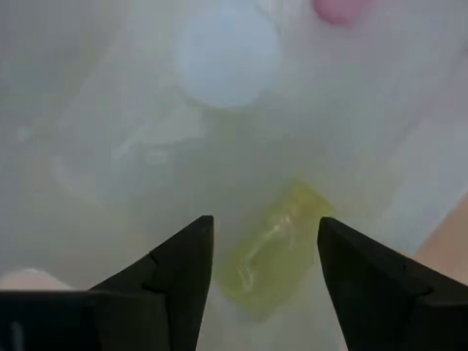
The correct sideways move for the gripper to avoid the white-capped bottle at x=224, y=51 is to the right.
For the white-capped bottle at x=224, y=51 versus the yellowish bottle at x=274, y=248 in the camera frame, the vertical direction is up.
